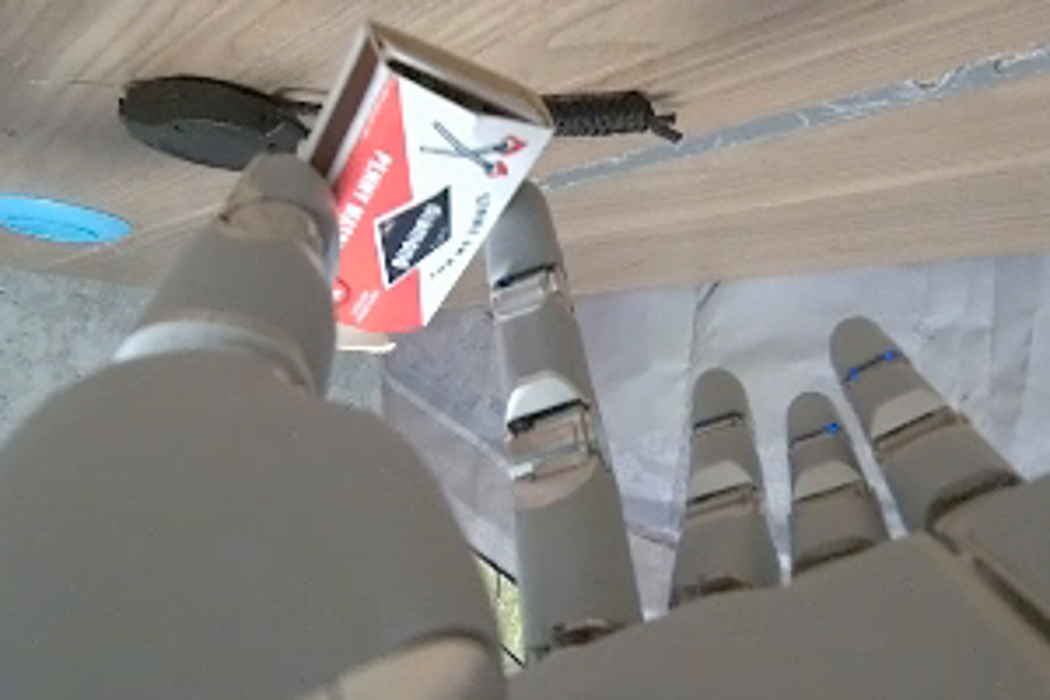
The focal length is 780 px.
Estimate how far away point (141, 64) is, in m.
0.298
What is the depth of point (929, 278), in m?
0.532
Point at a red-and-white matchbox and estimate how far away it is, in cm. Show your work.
Location: (418, 194)
Opposite edges: (303, 150), (484, 243)
Apparent span = √((484 - 303)² + (243 - 150)²) = 203 px
True span ≈ 3.7 cm
Distance from the camera = focal length · true span / apparent span = 780 · 3.7 / 203 = 14.2 cm
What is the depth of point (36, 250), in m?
0.669
